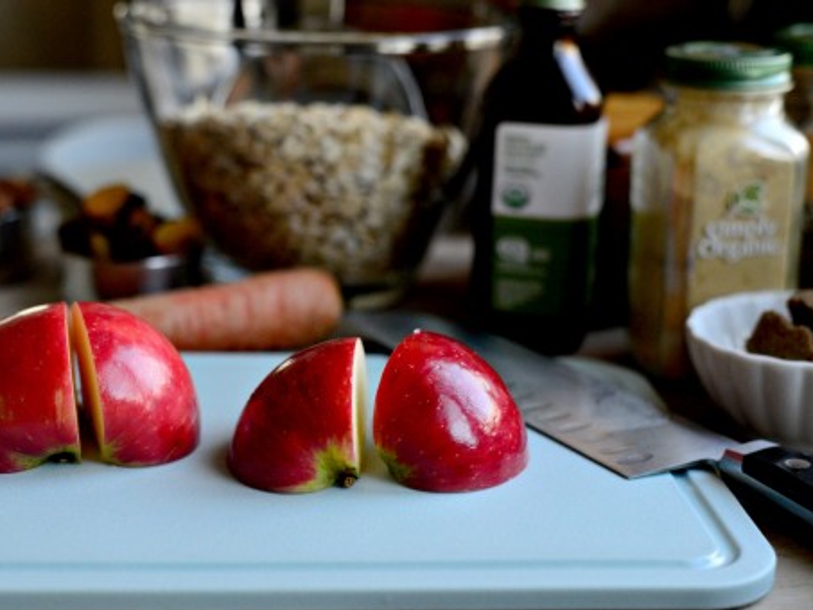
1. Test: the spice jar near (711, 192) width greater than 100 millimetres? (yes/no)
No.
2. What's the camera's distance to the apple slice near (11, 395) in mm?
634 millimetres.
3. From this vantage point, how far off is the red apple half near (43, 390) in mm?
632 millimetres.
